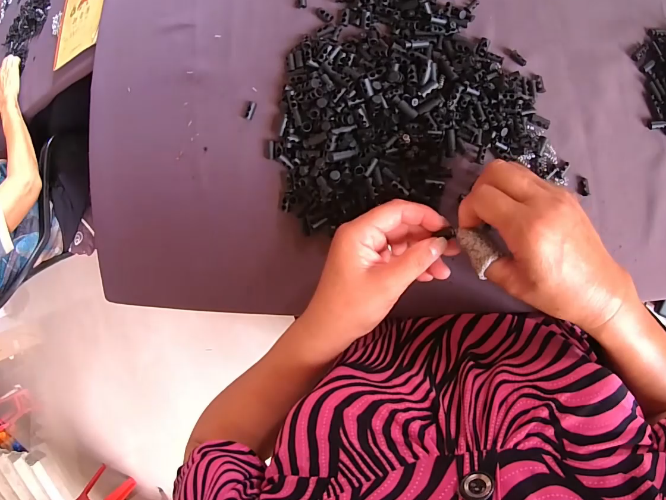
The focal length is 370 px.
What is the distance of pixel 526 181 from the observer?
8.23 inches

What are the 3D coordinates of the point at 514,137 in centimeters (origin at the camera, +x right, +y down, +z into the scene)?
(15.3, -9.7, 27.4)

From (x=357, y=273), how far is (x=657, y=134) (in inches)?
12.69

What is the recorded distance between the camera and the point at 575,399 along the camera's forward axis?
181mm

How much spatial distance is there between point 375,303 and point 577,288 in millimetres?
140

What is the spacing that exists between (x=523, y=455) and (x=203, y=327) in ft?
3.504

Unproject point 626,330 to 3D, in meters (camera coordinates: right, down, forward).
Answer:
(0.207, 0.060, 0.193)

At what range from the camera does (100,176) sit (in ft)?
1.401

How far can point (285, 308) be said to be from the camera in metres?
0.373

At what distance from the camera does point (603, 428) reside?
6.43 inches

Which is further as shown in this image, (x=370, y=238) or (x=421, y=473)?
(x=370, y=238)

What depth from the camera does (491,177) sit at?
8.80 inches

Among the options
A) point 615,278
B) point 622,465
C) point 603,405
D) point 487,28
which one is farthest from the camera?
point 487,28

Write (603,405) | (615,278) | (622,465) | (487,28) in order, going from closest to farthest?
(622,465) → (603,405) → (615,278) → (487,28)

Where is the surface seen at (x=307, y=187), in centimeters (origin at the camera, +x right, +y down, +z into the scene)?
(-2.4, -5.6, 32.5)

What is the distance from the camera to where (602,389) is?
179 mm

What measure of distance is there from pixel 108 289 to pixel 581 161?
603mm

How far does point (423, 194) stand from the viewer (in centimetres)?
30.7

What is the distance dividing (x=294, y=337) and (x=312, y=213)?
0.116 m

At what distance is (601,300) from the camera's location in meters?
0.192

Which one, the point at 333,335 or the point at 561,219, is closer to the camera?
the point at 561,219

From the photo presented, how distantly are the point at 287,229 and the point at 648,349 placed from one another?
34.5 cm
